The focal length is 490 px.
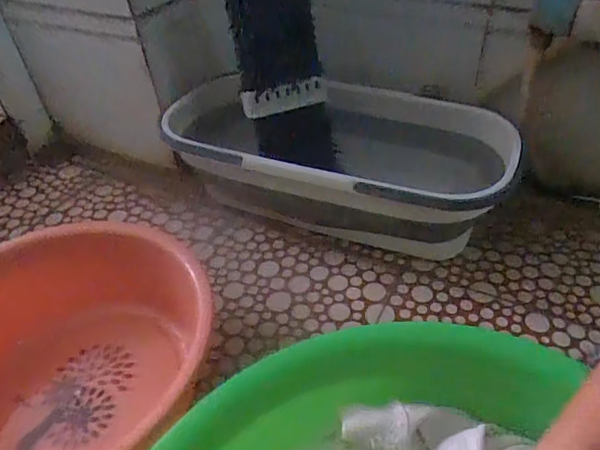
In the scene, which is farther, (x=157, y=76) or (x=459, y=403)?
(x=157, y=76)

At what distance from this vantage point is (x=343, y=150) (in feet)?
2.799

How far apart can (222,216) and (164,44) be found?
283 millimetres

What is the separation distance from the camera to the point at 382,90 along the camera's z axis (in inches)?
29.38

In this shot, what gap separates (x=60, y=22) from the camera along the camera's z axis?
2.750ft

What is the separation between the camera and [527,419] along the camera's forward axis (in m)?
0.409

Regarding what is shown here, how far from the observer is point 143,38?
2.518ft

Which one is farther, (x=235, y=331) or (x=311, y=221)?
(x=311, y=221)

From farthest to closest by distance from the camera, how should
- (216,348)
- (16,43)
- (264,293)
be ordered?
(16,43), (264,293), (216,348)

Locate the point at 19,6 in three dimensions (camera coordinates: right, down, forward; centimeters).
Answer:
(-46.8, -36.8, 85.3)

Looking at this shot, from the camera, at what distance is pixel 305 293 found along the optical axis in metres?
0.712

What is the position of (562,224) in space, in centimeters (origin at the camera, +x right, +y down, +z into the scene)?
(42.1, -0.1, 75.1)

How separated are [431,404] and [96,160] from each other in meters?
0.803

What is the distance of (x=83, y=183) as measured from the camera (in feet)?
3.082

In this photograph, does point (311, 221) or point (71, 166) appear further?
point (71, 166)

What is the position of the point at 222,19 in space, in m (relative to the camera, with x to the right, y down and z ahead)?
(-0.110, -0.297, 0.710)

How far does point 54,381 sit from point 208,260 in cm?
26.0

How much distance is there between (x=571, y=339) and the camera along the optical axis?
0.606m

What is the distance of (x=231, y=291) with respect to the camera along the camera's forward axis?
71.8 cm

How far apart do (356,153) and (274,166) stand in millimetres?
228

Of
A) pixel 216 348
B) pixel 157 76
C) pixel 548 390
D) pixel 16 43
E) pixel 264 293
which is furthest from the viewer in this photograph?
pixel 16 43

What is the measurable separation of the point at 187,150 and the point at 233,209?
0.458 feet

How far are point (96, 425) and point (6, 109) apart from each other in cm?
66.7
